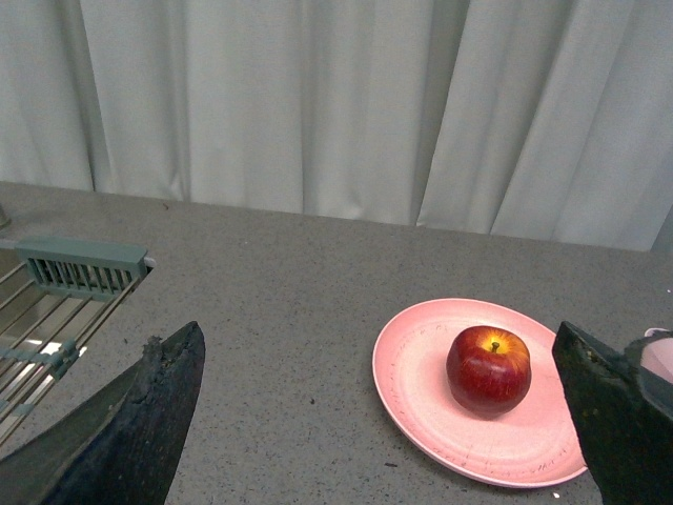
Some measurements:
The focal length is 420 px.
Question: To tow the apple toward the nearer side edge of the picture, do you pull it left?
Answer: no

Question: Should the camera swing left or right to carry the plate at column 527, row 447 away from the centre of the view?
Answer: left

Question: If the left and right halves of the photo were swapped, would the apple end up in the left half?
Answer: yes

